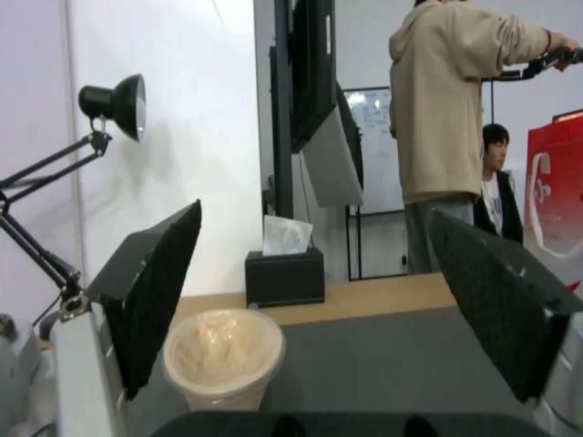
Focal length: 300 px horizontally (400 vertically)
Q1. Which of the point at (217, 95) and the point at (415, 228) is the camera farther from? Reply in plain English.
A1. The point at (415, 228), by depth.

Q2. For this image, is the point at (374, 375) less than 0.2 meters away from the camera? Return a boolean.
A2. false

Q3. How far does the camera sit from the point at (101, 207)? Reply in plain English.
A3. Its depth is about 0.866 meters.

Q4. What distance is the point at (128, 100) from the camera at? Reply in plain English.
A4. I'd say 0.679 meters.

